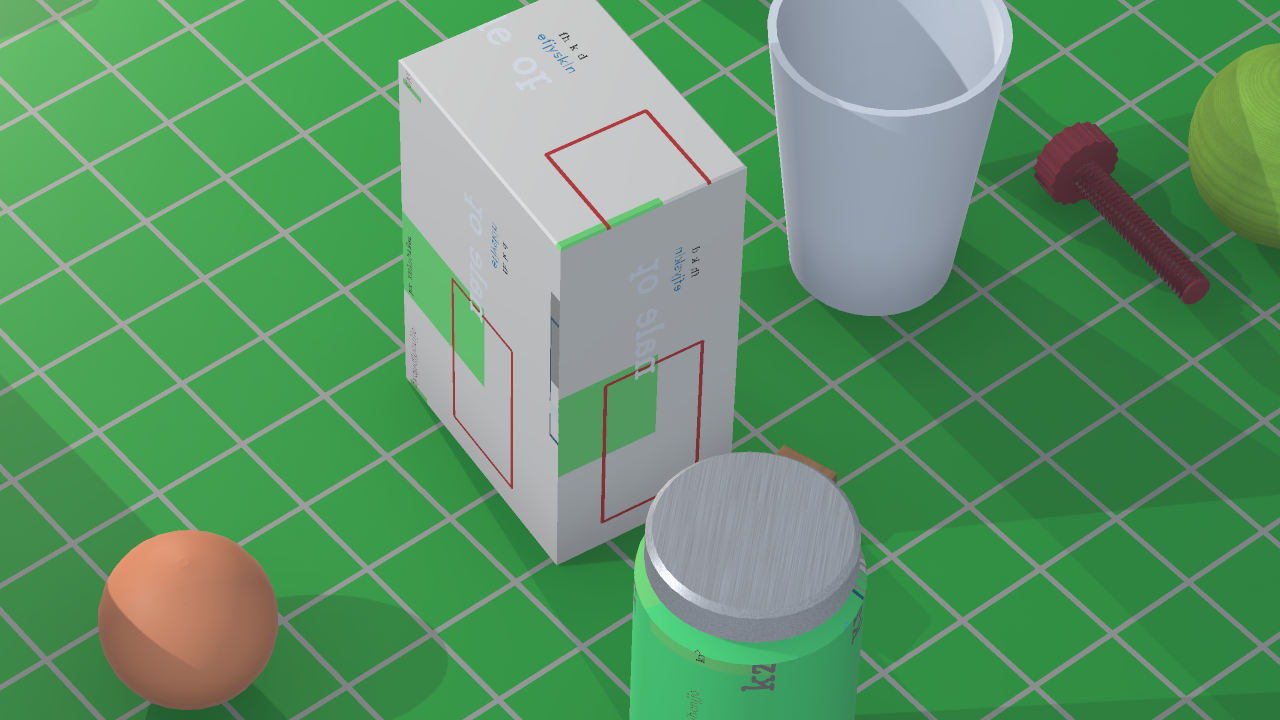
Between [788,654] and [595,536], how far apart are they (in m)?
0.185

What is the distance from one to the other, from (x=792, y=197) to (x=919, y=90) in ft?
0.204

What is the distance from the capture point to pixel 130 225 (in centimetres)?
162.4

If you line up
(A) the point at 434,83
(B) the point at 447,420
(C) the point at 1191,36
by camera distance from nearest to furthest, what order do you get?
(A) the point at 434,83
(B) the point at 447,420
(C) the point at 1191,36

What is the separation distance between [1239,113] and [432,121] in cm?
29.7

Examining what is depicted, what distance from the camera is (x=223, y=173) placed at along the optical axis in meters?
1.642

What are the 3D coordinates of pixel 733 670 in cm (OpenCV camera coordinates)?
(2.7, 9.0, 135.5)

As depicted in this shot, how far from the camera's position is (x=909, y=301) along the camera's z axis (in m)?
1.601

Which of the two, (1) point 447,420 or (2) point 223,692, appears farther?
(1) point 447,420

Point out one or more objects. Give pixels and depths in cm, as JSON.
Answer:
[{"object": "bolt", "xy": [1089, 178], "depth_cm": 162.3}, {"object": "cup", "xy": [881, 165], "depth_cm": 153.4}]

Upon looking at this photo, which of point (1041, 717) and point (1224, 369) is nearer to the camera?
point (1041, 717)

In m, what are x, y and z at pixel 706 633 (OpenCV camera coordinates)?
(0.019, 0.079, 1.354)

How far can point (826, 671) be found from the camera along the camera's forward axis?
1368mm

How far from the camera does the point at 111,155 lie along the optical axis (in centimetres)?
164.6

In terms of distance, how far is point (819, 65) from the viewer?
5.211 ft

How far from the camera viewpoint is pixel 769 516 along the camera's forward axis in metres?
1.364

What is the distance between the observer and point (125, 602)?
145.1 centimetres

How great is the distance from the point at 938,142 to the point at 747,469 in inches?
7.76
